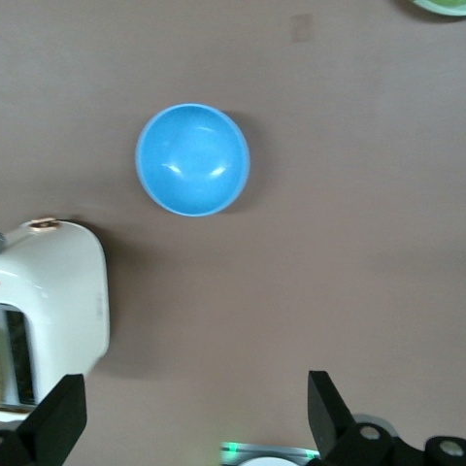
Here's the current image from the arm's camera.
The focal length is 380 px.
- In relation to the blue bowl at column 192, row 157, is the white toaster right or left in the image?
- left
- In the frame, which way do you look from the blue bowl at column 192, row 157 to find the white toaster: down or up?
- down
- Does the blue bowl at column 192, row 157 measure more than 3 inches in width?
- yes
